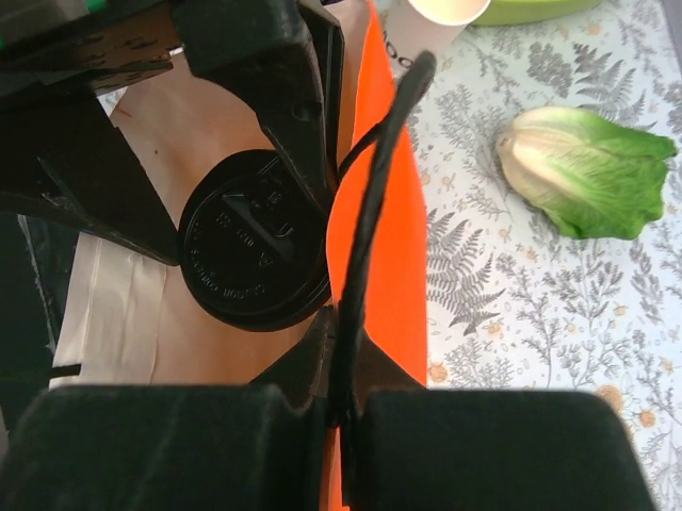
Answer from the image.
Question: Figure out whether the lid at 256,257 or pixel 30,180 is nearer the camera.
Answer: Pixel 30,180

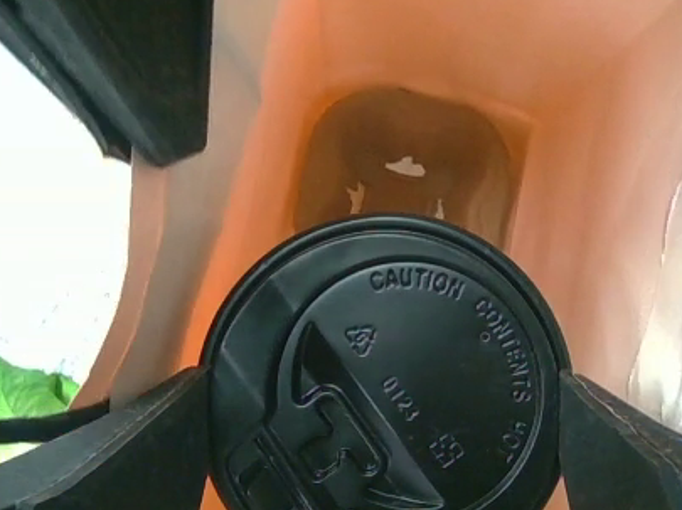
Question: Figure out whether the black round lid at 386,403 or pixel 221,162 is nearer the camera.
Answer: The black round lid at 386,403

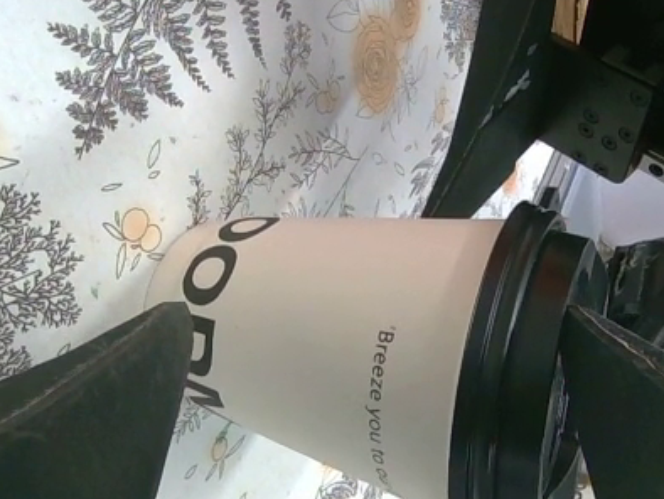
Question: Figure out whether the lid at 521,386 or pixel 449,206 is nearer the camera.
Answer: The lid at 521,386

